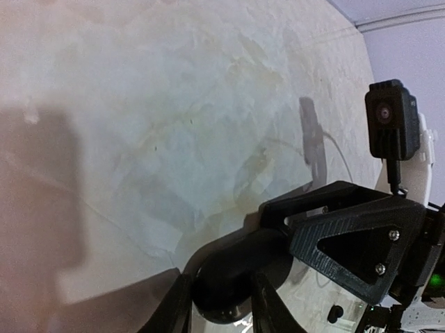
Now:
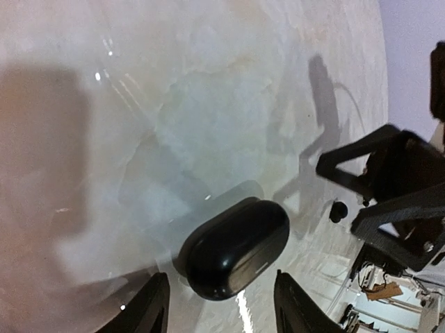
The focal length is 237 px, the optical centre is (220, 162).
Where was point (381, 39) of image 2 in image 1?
hidden
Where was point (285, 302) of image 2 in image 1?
on the gripper
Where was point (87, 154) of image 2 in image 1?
out of view
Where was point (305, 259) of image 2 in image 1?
out of view
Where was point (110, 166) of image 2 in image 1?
out of view
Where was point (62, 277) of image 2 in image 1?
out of view
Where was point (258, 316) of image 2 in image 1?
out of view
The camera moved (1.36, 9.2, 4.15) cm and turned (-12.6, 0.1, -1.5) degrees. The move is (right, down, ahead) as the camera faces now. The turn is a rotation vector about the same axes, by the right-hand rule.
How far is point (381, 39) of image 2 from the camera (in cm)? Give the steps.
Same point in image 1: hidden, so can't triangulate
Depth by eye ~ 39.0 cm
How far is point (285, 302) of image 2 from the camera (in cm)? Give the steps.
Same point in image 1: it moves with the camera, so can't triangulate
Depth by eye ~ 8.2 cm
